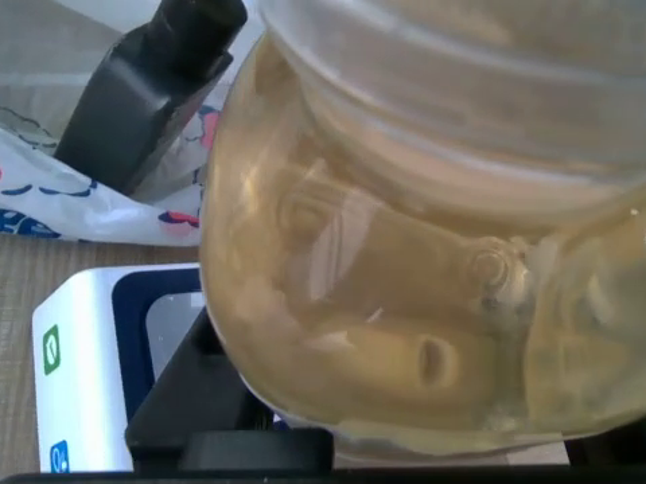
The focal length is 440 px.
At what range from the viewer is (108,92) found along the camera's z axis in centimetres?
20.5

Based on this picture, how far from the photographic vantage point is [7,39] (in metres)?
0.253

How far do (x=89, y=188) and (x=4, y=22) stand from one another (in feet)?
0.449

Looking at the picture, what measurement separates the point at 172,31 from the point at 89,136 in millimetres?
65

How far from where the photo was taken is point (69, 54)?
0.274 meters

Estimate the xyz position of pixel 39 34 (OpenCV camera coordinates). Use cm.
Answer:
(-16.6, -12.2, 26.7)

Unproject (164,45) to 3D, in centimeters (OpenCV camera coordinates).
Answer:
(-7.2, -9.1, 20.5)

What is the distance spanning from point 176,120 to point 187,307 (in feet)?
0.317

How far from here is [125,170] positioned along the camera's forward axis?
0.736 ft

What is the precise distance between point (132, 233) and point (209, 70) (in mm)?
90

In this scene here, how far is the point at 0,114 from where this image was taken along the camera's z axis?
0.230 m

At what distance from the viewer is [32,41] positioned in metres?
0.263

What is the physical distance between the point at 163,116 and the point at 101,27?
14.3cm

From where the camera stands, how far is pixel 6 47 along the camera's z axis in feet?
0.821

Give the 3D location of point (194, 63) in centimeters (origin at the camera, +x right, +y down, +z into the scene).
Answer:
(-6.2, -8.6, 21.5)

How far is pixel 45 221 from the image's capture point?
0.212m

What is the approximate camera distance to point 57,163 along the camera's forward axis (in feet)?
0.633
